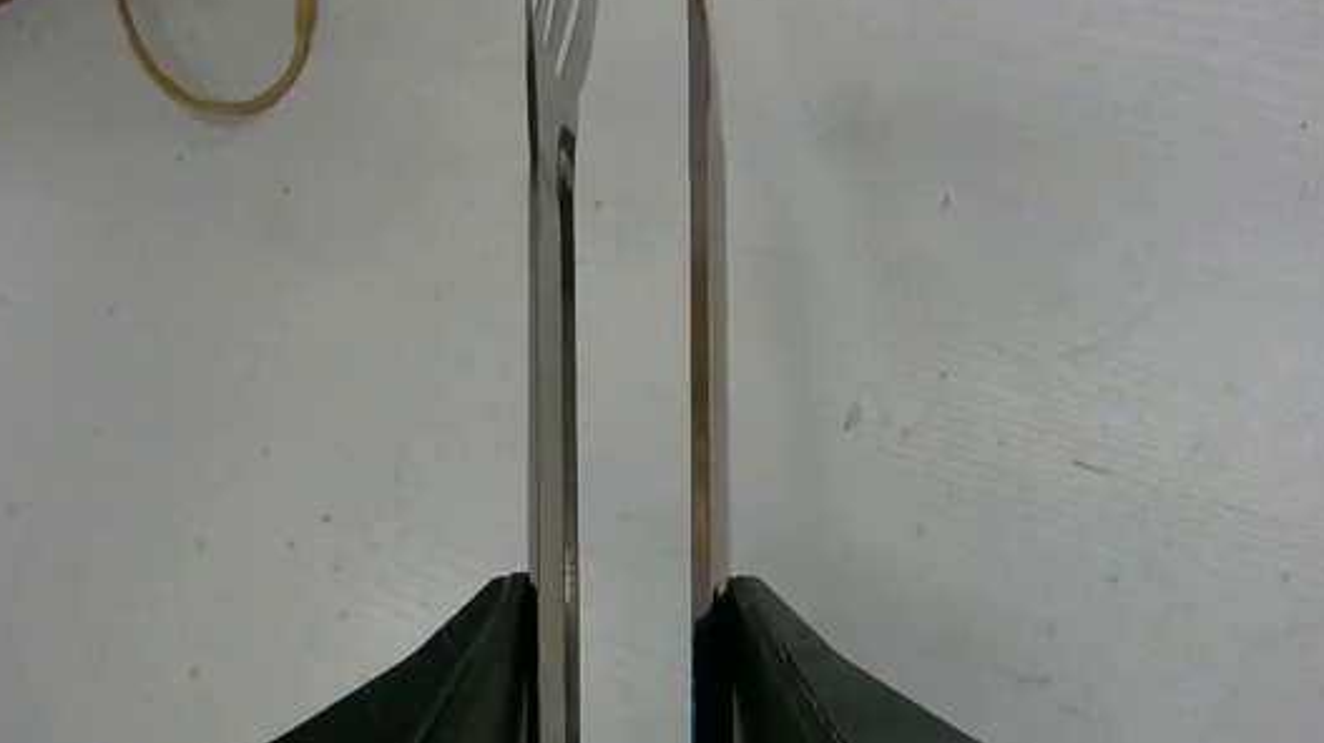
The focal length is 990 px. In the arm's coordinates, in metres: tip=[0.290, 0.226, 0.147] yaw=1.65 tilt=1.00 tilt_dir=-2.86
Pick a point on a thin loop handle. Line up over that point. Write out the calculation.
Thin loop handle: at (305, 18)
Spot straight below the gripper: (778, 543)
Error right in the image ~ -0.160 m
Error up in the image ~ 0.179 m
Image right, in the arm's axes = (cos(yaw), sin(yaw)) = (cos(1.65), sin(1.65)) = (-0.079, 0.997)
Image up, in the arm's axes = (-sin(yaw), cos(yaw)) = (-0.997, -0.079)
Move = error right * image right + error up * image up = -0.160 * (-0.079, 0.997) + 0.179 * (-0.997, -0.079) = (-0.166, -0.174) m
New position = tip + move = (0.290, 0.226) + (-0.166, -0.174) = (0.124, 0.052) m
Distance to move = sqrt((-0.166)**2 + (-0.174)**2) = 0.240 m
Lined up before moving (within 0.02 m)? 0.240 >= 0.02, so no
